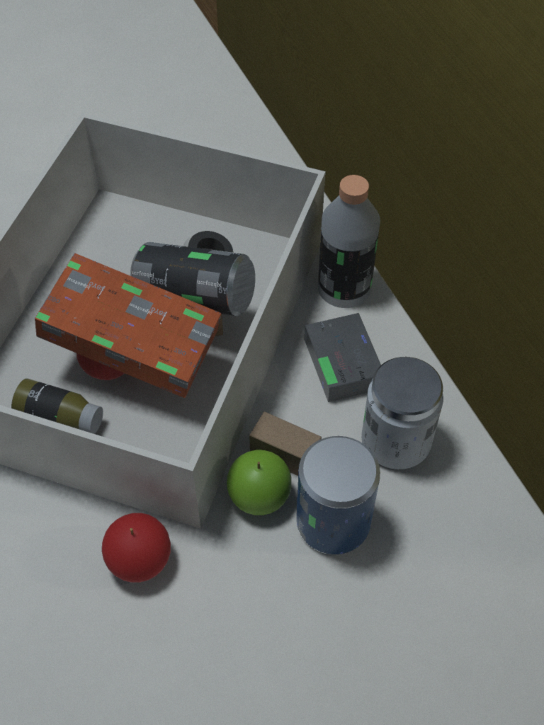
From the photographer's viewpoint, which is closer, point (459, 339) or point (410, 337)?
point (410, 337)

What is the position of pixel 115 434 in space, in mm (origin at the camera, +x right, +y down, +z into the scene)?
(-166, 76, 1010)

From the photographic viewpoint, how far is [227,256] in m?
0.998

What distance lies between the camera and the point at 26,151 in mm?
1261

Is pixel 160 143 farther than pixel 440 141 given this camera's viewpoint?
No

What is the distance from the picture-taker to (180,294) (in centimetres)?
100.8

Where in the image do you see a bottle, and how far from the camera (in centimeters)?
(348,245), 102.1 centimeters

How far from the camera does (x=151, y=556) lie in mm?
881

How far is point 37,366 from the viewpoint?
1060mm

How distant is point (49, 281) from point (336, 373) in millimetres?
364

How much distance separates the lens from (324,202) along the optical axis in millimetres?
1208

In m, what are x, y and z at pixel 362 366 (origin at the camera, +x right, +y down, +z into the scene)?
(0.097, 0.004, 1.029)

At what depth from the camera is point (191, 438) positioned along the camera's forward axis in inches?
39.65

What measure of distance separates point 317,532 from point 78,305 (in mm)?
332

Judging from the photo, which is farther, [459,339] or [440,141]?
[459,339]

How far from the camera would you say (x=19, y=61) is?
136.6 centimetres

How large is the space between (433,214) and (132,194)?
0.588 metres

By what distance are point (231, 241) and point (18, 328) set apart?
274 mm
